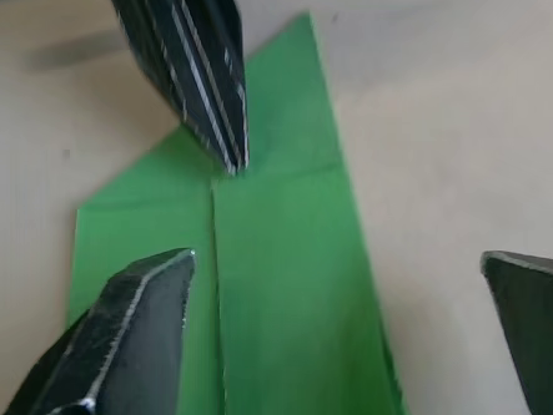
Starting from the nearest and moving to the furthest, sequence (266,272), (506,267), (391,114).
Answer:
(506,267) → (266,272) → (391,114)

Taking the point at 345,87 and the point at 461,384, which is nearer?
the point at 461,384

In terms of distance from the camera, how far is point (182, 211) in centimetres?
13.0

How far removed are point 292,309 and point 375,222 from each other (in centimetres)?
3.1

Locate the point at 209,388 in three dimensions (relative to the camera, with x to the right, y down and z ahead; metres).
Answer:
(-0.014, 0.039, 0.105)

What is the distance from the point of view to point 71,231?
0.130 meters

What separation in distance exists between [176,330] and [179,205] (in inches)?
1.79

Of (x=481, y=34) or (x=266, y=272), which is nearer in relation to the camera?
(x=266, y=272)

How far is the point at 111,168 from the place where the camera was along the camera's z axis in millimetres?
140

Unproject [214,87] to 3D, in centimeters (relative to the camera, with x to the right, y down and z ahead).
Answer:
(-1.6, -3.2, 13.0)

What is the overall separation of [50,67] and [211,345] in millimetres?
109

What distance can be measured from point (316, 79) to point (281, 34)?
0.077 feet

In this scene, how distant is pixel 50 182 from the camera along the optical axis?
139mm

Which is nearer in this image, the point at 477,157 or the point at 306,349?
the point at 306,349

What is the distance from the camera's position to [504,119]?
0.135m

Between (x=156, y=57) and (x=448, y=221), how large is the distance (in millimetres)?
86

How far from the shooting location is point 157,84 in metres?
0.131

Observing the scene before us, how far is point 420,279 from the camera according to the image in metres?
0.112

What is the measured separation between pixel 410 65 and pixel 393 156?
0.036 metres

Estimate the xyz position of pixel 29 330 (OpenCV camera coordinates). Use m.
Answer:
(-0.057, 0.029, 0.116)

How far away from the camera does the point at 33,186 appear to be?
139 mm

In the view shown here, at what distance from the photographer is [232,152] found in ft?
0.426

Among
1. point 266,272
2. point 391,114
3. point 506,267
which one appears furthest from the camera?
point 391,114
